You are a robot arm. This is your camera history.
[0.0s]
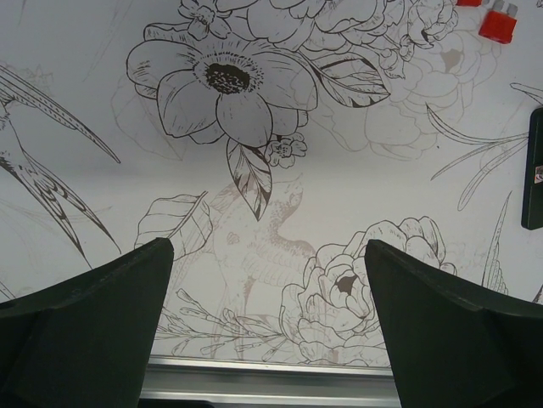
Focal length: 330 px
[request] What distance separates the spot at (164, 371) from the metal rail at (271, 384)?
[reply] About 8.2 centimeters.
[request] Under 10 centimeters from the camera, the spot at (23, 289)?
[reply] No.
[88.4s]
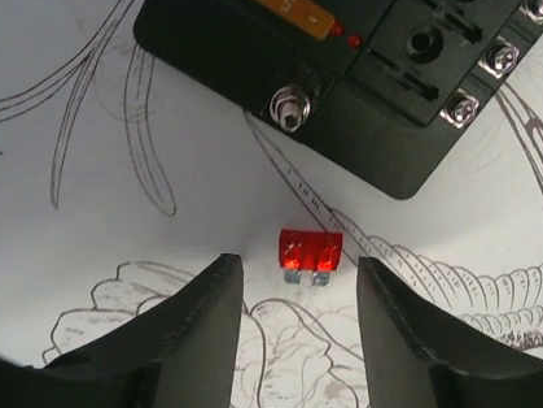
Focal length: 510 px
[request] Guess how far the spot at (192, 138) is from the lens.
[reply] About 14.1 centimeters.
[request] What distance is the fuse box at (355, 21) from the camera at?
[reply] About 10.6 centimeters.
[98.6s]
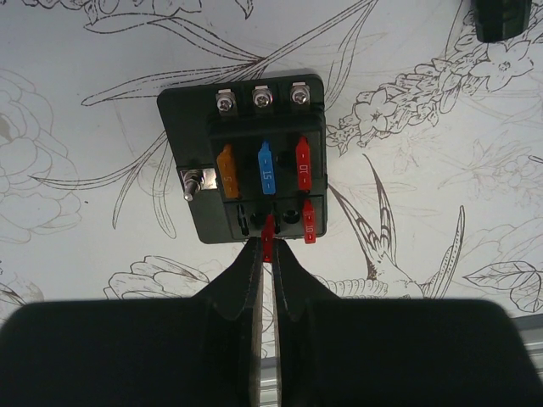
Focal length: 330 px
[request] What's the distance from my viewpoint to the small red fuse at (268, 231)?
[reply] About 15.2 centimeters.
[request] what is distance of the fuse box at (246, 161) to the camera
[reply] About 13.7 centimeters.
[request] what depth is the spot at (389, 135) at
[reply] About 15.0 centimeters.
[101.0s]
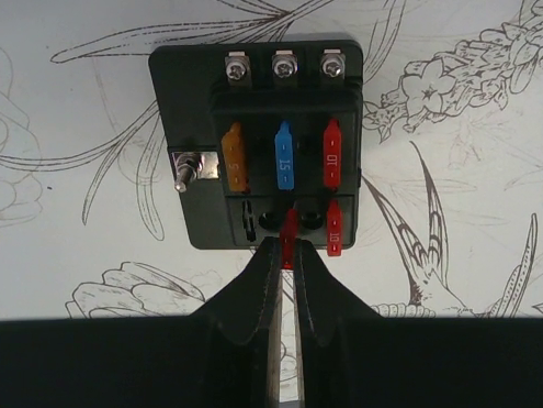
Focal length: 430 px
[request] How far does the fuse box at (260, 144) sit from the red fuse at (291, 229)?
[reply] About 3.2 centimeters.
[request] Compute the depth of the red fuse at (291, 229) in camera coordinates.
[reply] About 14.9 centimeters.
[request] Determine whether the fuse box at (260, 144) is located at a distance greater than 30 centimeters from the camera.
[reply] No.
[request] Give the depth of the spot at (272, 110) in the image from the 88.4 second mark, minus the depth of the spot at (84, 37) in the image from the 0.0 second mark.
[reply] -2.9 centimeters.
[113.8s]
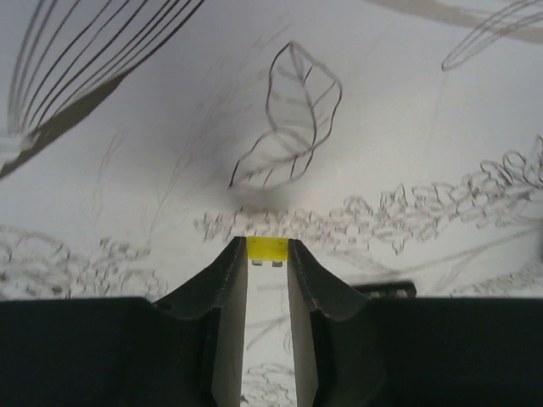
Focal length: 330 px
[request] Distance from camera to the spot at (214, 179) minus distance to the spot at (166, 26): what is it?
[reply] About 3.9 centimeters.
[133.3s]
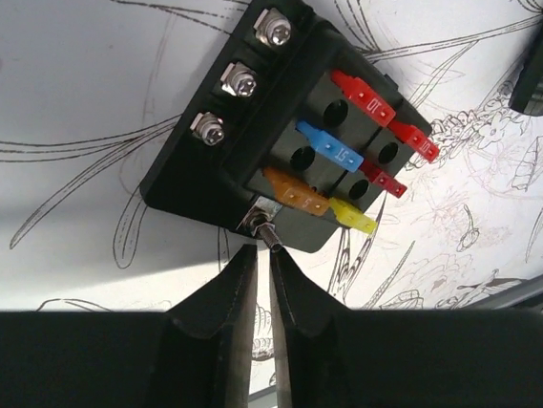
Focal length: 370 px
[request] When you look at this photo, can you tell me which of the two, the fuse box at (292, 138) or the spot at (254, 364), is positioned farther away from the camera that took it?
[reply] The spot at (254, 364).
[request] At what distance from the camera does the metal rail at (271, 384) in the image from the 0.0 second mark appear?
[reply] About 25.7 centimeters.
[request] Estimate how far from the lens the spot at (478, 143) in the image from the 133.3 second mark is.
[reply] About 18.4 centimeters.
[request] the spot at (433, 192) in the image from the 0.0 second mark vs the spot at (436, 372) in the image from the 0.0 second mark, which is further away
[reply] The spot at (433, 192) in the image from the 0.0 second mark.
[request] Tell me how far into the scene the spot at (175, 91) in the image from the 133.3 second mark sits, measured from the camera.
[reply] About 9.9 centimeters.
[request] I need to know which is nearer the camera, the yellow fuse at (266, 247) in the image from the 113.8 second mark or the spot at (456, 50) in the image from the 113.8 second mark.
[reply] The spot at (456, 50) in the image from the 113.8 second mark.
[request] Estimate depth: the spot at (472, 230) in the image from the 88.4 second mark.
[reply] About 15.0 centimeters.
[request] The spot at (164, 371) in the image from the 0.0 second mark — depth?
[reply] About 23.7 centimeters.
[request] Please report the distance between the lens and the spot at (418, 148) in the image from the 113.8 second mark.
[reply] About 14.0 centimeters.
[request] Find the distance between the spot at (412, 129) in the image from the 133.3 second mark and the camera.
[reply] About 11.0 centimeters.
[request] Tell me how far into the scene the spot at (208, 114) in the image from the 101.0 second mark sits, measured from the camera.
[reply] About 14.7 centimeters.
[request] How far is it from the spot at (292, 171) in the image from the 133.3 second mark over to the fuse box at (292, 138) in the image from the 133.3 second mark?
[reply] About 1.0 centimeters.
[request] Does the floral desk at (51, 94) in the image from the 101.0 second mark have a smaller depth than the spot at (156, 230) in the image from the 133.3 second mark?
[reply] No.
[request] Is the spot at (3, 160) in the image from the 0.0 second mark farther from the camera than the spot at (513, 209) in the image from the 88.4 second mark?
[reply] Yes.
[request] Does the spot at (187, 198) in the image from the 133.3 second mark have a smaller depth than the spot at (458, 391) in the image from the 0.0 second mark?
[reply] No.
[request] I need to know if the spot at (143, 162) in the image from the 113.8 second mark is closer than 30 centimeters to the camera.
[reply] Yes.
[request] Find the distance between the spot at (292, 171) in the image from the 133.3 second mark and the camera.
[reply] About 10.5 centimeters.
